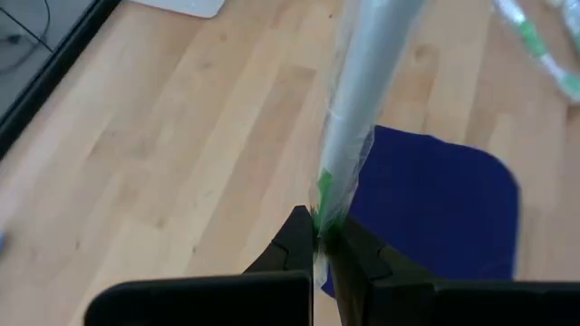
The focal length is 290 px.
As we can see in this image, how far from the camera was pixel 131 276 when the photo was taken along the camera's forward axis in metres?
0.31

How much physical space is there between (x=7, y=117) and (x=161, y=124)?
0.21 m

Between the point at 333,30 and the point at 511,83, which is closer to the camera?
the point at 511,83

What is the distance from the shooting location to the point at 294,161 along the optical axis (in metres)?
0.34

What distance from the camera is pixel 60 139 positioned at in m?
0.38

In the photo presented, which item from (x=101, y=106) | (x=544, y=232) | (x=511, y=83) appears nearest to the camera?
(x=544, y=232)

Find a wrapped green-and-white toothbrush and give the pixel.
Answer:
[363,91]

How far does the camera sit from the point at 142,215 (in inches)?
13.11

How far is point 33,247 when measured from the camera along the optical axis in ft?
1.09

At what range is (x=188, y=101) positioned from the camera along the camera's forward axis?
0.38m

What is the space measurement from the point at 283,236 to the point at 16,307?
0.39 m

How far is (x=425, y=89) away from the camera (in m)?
0.35

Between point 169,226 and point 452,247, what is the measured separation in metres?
0.30

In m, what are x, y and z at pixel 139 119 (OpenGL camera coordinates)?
(-0.200, 0.061, -0.380)

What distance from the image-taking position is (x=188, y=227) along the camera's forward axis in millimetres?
323

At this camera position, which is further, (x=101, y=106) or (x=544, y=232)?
(x=101, y=106)

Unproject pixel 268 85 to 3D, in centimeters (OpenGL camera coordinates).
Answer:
(-3.1, 10.3, -37.7)

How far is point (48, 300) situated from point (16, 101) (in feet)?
0.87
